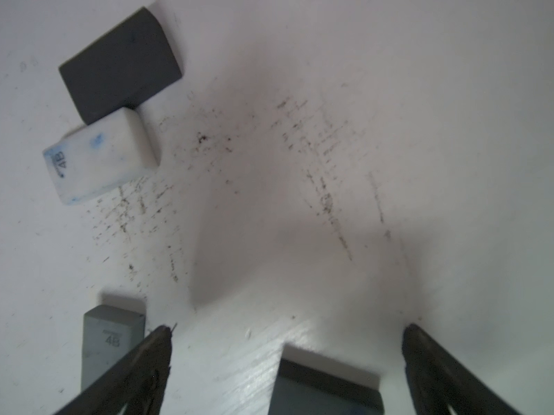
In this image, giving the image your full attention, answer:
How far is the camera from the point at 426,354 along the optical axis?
7.7 centimetres

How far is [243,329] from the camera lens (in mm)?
109

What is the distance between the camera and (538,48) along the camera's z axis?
3.00 inches

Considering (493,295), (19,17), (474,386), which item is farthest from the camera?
(19,17)

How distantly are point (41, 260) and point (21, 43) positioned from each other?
0.10m

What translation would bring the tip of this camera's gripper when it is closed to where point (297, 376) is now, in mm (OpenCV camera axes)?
(4, 18, 5)

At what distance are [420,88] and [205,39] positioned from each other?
3.41 inches

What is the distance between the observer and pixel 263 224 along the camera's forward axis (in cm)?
10.1

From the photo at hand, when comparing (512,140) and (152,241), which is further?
(152,241)

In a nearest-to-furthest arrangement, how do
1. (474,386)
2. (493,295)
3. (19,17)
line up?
(474,386), (493,295), (19,17)

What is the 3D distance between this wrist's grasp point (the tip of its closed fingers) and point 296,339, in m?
0.01

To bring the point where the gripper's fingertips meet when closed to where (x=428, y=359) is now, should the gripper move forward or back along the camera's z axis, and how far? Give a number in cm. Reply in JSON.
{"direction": "back", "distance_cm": 1.9}

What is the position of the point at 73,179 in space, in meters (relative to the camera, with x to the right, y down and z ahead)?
(-0.088, -0.011, 0.105)

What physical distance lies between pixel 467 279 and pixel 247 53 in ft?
0.40

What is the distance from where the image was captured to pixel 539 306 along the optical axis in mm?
85

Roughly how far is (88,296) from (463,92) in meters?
0.19

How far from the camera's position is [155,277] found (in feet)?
0.37

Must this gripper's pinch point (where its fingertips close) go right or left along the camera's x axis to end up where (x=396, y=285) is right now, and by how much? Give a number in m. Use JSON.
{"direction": "right", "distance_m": 0.044}

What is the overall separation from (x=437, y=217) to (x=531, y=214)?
0.03 meters

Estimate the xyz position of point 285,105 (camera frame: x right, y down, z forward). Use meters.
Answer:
(0.004, -0.039, 0.094)

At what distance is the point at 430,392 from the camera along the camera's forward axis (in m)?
0.08

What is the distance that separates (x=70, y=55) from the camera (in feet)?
0.36

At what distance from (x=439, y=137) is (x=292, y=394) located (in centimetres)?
11.5

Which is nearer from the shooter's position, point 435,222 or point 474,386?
point 474,386

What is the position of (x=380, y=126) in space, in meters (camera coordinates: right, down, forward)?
(0.040, -0.029, 0.088)

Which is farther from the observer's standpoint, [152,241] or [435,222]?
[152,241]

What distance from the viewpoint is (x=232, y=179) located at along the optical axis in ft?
0.33
